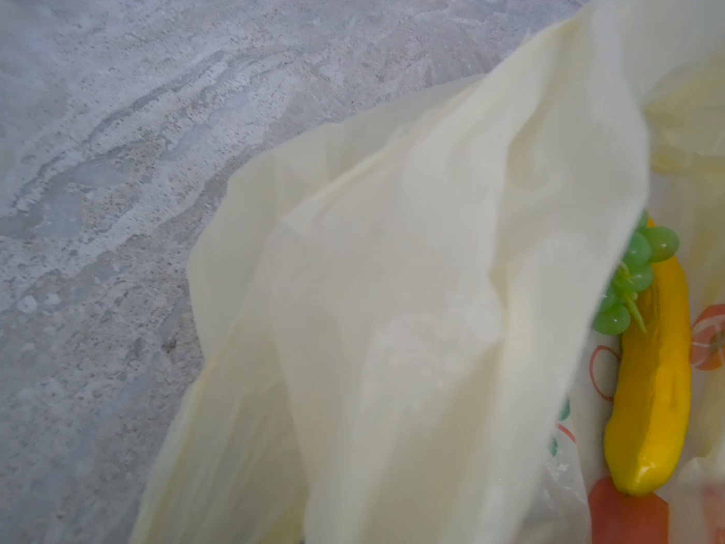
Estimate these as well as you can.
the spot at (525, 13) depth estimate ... 360 millimetres.
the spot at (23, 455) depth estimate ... 109 millimetres.
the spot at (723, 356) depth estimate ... 186 millimetres.
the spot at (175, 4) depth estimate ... 203 millimetres.
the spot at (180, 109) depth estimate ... 177 millimetres.
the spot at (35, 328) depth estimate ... 122 millimetres.
